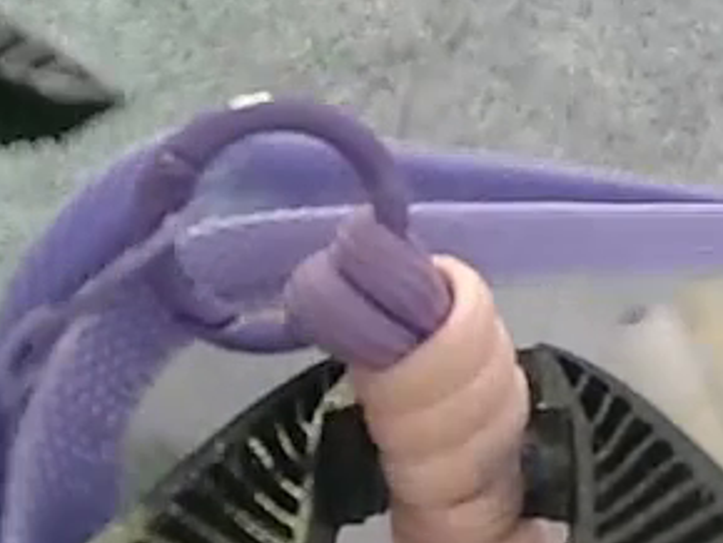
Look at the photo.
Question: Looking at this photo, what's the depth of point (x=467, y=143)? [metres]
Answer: 0.354 m

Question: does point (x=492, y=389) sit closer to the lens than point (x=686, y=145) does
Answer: Yes

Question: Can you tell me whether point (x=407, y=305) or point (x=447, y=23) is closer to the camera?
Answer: Point (x=407, y=305)

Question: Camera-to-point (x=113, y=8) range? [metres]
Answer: 0.398 m

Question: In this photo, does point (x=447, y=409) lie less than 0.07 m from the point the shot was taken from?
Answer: No

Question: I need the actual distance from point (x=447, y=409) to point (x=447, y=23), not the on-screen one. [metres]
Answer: 0.292 m

